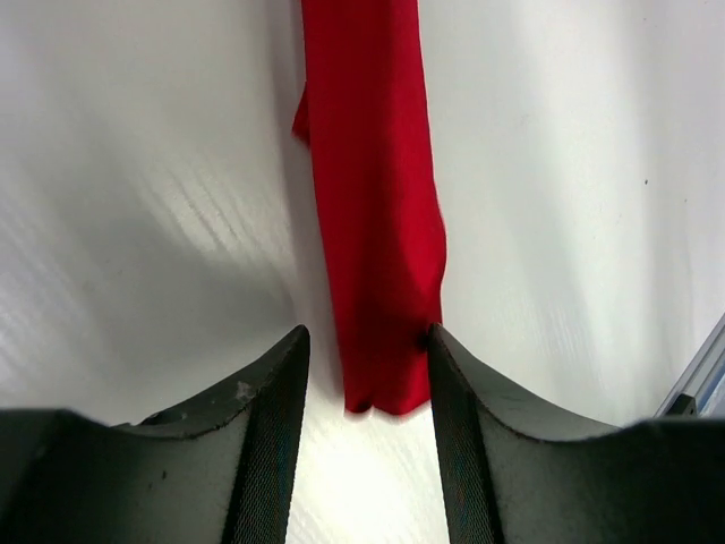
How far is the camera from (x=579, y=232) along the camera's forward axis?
25.4 centimetres

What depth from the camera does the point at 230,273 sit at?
0.139 metres

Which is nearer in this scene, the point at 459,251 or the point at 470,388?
the point at 470,388

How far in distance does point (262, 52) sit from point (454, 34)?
0.083 meters

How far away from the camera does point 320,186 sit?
0.146m

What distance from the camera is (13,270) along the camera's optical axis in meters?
0.107

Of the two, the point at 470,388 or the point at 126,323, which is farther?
the point at 126,323

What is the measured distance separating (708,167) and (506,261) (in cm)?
25.6

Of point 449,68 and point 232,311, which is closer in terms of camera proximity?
point 232,311

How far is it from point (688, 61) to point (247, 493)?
0.372 metres

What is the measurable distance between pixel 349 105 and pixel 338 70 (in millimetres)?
11

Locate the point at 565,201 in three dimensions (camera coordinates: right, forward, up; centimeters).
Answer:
(10.7, 24.0, 3.9)

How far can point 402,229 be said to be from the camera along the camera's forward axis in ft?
0.492

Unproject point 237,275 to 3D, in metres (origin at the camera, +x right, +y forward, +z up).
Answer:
(-0.041, 0.140, -0.001)

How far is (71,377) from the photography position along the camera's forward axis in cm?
11.8

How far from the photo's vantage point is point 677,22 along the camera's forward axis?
0.917 ft

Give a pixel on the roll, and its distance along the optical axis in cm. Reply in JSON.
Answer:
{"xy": [374, 204], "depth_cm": 14.8}

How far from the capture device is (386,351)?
159 mm
